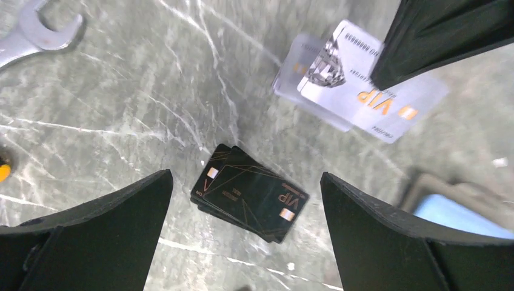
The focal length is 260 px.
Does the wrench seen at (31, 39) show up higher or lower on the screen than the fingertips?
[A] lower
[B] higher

B

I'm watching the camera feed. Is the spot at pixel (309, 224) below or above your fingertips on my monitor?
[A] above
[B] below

B

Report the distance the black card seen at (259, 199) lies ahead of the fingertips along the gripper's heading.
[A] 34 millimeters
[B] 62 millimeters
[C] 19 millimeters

A

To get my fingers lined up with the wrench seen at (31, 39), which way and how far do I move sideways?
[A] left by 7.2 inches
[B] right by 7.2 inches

A

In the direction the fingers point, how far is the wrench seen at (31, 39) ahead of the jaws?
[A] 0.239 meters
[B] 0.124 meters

B

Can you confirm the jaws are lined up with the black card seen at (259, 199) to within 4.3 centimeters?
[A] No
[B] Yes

A

